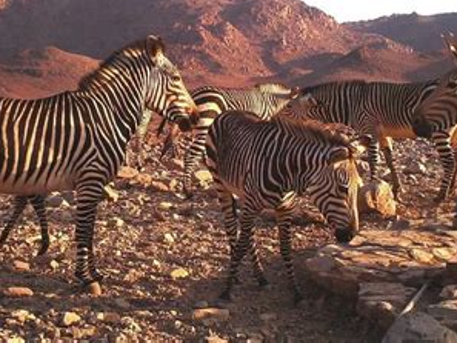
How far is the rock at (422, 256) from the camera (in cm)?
757.8
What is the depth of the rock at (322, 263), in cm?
762.5
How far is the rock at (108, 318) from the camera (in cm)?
667.2
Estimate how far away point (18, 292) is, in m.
7.262
